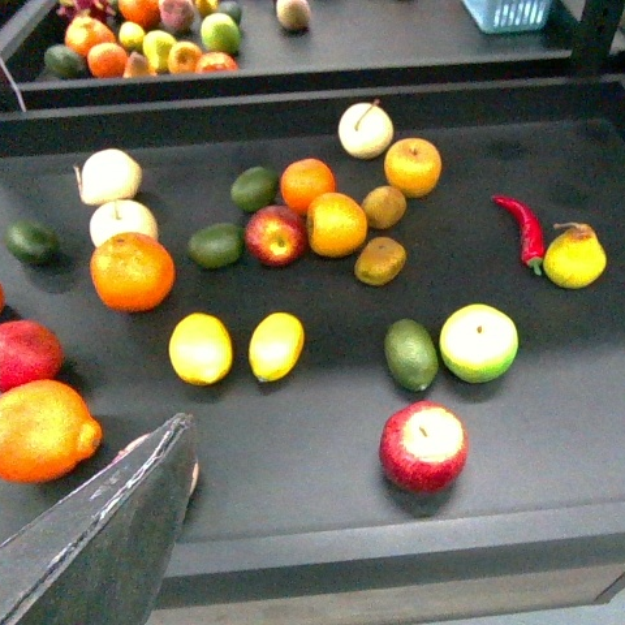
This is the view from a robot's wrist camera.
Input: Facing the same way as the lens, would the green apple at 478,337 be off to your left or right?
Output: Right.
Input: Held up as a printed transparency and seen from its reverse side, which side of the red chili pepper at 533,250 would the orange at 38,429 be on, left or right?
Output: Right.
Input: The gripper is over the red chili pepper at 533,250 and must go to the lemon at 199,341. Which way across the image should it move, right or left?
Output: Left.
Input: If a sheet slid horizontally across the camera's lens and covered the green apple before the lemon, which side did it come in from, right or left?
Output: Right.
